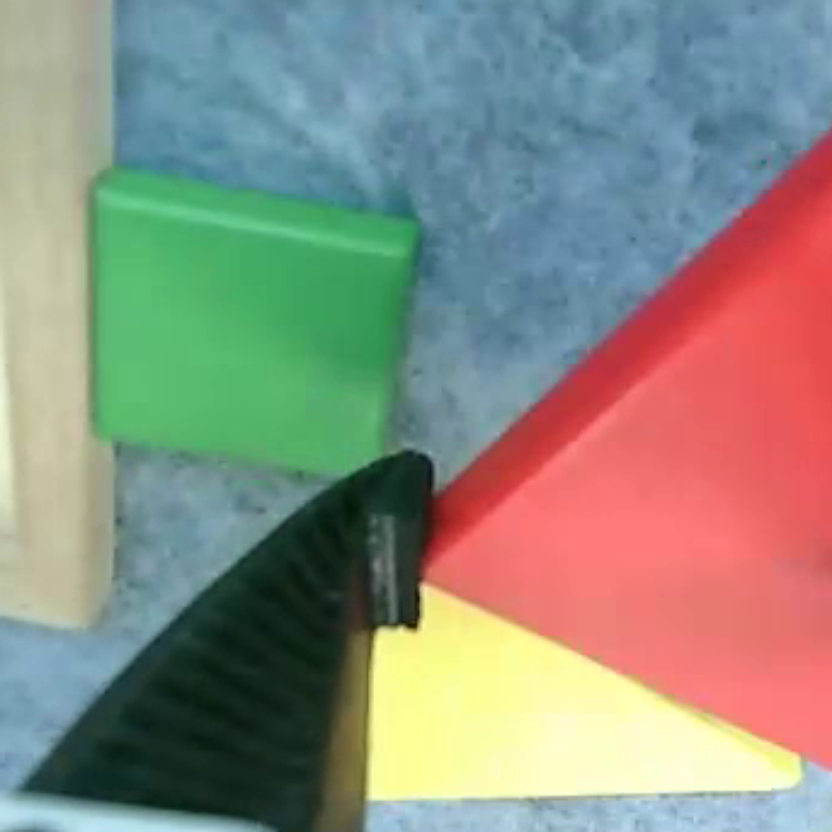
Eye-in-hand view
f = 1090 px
<question>Quick one: is the green square under 20 mm wide?
A) Yes B) No</question>
<answer>B</answer>
<question>Give the depth of the red triangle at (733, 435) relative to the camera.
A) 103 mm B) 204 mm</question>
<answer>A</answer>
<question>I want to know how far the yellow triangle at (539, 709) is from the camera.
A) 668 mm B) 323 mm C) 156 mm</question>
<answer>C</answer>
